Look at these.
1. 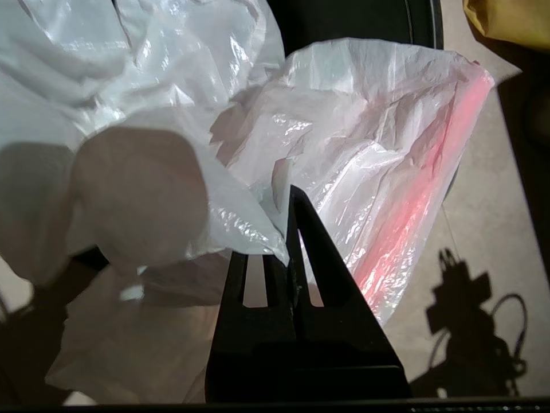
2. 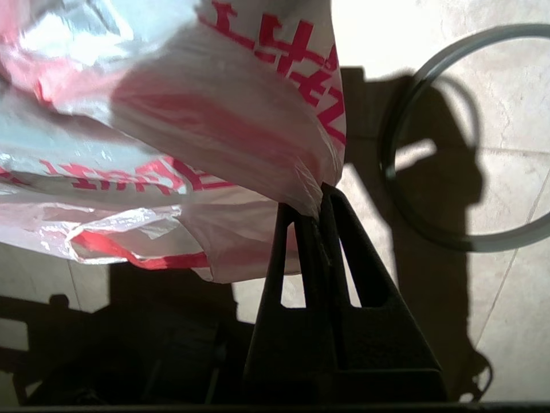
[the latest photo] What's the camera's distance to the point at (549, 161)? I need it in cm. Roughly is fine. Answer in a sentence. It's roughly 41 centimeters from the lens.
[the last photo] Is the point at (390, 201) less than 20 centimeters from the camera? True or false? False.
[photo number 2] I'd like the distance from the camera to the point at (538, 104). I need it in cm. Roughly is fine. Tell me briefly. 38 centimeters or so.
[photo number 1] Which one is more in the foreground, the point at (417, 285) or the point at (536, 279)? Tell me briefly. The point at (417, 285), it seems.
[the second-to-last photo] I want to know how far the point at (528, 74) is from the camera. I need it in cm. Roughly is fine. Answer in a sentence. The point at (528, 74) sits about 68 centimeters away.
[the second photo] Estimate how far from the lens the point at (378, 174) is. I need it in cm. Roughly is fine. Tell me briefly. About 43 centimeters.
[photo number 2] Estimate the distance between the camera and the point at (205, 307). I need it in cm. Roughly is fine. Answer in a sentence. I'd estimate 56 centimeters.
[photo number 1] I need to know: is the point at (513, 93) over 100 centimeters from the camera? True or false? False.
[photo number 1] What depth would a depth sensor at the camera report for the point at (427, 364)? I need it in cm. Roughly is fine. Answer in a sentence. The point at (427, 364) sits about 60 centimeters away.
